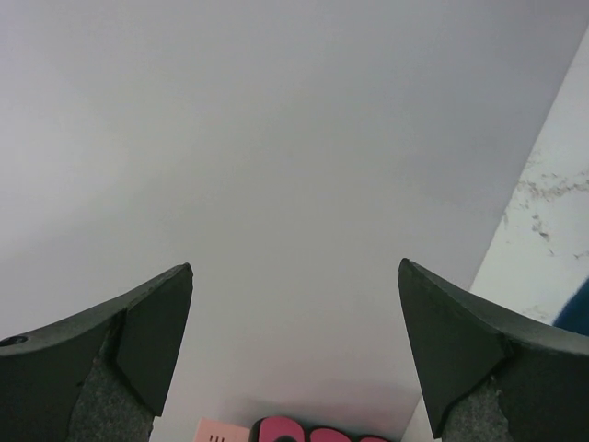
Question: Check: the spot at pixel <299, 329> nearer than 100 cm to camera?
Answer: Yes.

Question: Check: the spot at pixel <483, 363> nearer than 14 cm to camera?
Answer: Yes.

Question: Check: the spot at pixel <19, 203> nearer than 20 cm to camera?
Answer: No.

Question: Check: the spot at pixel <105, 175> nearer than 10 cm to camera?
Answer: No.

